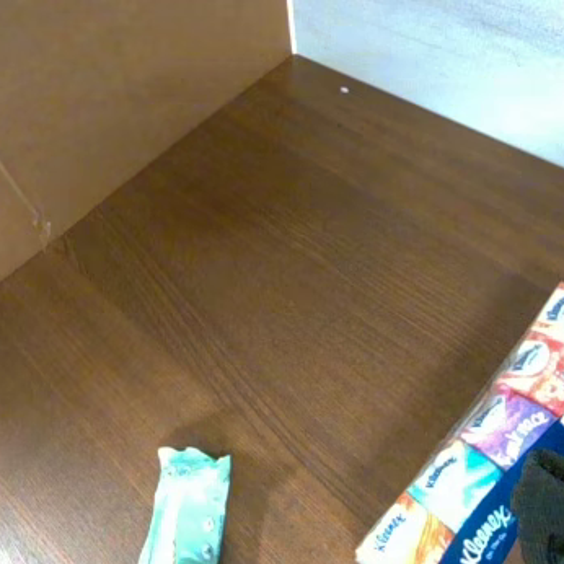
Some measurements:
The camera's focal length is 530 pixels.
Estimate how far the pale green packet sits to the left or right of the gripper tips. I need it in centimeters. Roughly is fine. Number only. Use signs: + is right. -5
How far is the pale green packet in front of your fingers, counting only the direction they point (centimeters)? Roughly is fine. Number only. 19
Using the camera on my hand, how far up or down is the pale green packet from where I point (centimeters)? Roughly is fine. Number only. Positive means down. 25
